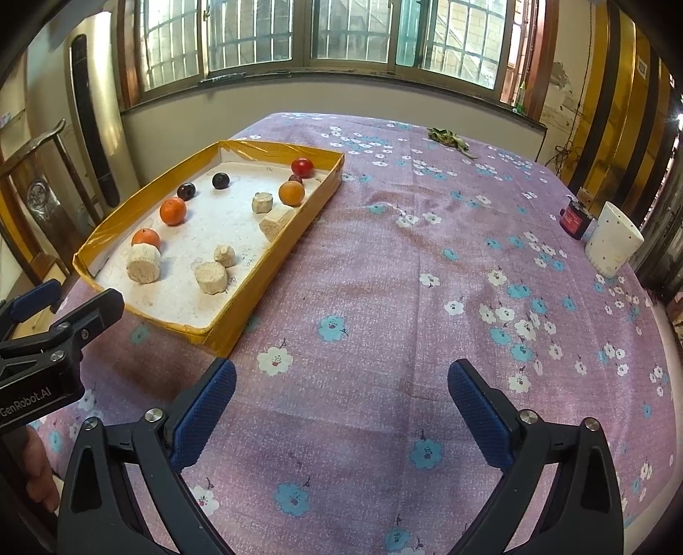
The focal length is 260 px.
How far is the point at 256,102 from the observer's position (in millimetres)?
1138

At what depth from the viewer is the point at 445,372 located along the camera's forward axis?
17.9 cm

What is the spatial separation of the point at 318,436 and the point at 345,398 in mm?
33

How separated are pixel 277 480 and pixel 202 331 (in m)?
0.104

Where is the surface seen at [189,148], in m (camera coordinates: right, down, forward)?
(-0.985, -0.898, 1.355)

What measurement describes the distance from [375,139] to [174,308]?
0.512m

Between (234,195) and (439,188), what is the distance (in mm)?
302

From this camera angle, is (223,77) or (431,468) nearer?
(431,468)

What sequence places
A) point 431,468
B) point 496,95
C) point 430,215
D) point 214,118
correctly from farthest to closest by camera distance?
point 214,118 → point 496,95 → point 430,215 → point 431,468

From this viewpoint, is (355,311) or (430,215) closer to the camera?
(355,311)

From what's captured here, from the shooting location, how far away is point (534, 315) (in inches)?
8.53

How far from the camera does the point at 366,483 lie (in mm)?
127

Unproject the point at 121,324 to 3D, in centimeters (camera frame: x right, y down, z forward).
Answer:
(-21.0, 3.8, 18.6)

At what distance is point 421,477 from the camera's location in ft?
0.421

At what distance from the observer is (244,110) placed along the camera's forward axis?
1.171m

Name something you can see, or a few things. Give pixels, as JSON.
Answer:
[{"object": "yellow-rimmed tray", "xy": [106, 226]}, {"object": "small red jar", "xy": [574, 217]}, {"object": "white cup", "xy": [613, 245]}]

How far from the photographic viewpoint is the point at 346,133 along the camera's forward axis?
0.515m

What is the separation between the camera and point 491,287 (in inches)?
9.33
